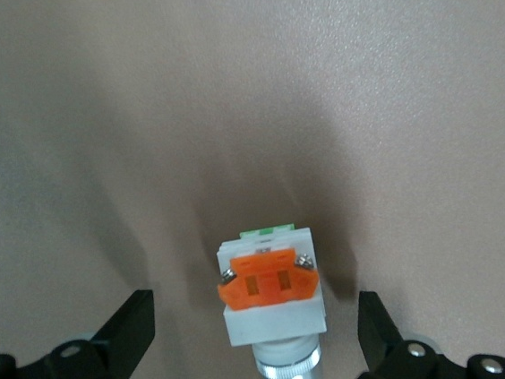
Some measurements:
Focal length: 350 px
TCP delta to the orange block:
right by 1 cm, up by 3 cm, back by 4 cm
